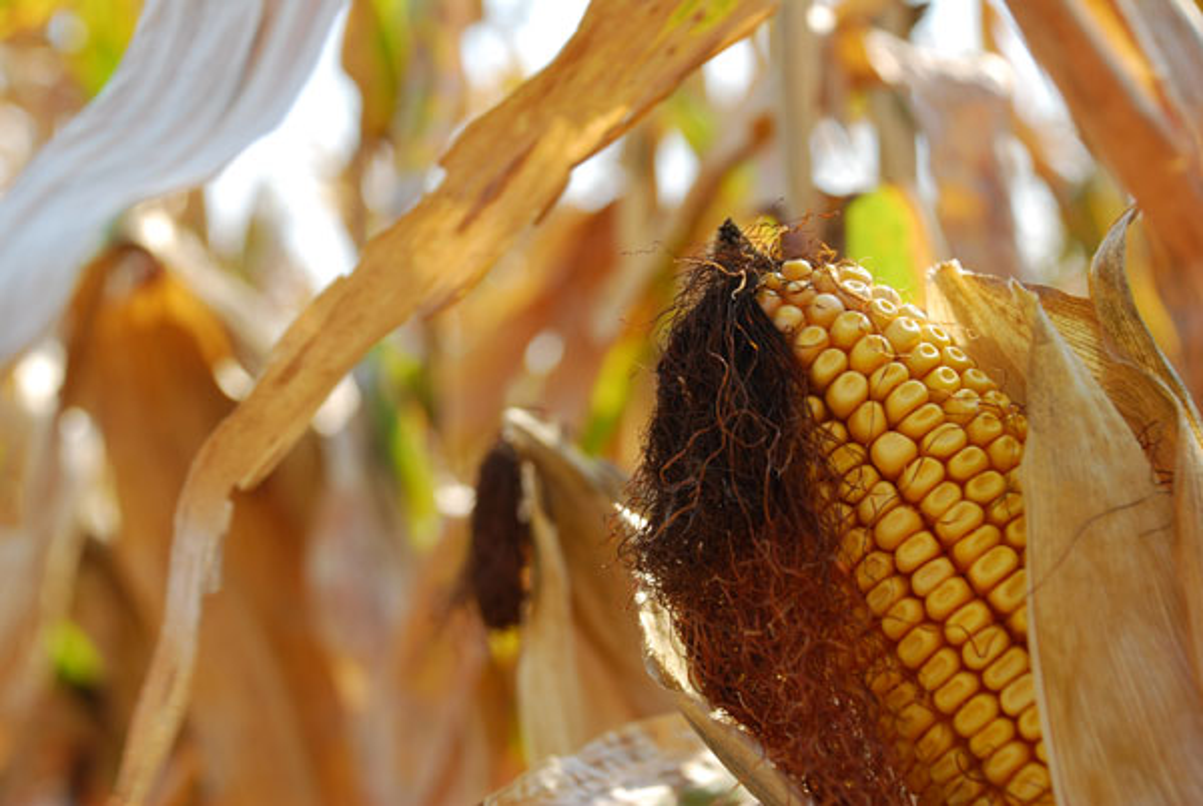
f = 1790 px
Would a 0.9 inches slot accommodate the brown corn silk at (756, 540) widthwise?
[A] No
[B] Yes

[A]

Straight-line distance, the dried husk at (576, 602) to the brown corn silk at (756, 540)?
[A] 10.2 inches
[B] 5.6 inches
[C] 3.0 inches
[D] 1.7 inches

[B]

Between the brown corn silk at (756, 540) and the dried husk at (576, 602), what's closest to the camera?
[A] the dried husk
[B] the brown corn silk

[B]

